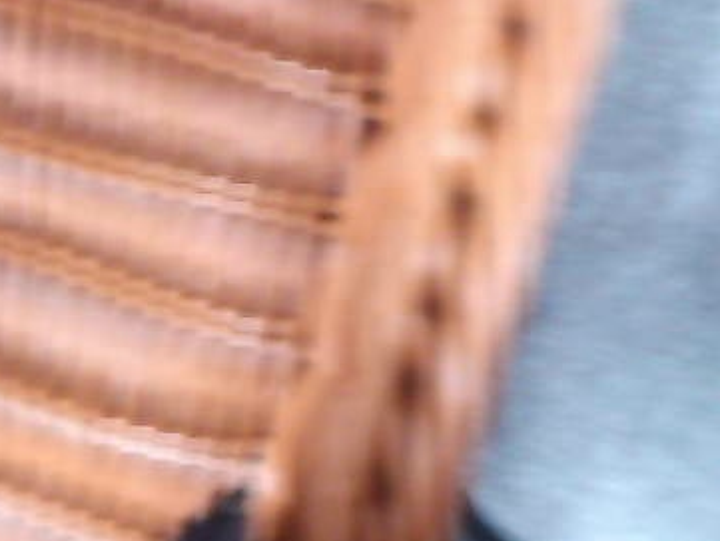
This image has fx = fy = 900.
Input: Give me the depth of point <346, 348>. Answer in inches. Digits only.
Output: 4.1
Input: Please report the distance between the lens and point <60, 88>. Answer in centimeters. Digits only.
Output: 16.2
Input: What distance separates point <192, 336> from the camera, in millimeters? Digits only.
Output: 157
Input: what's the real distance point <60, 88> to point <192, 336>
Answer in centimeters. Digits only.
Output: 5.0
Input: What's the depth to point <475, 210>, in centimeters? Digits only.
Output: 10.2
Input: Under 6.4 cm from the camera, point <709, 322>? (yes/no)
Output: No
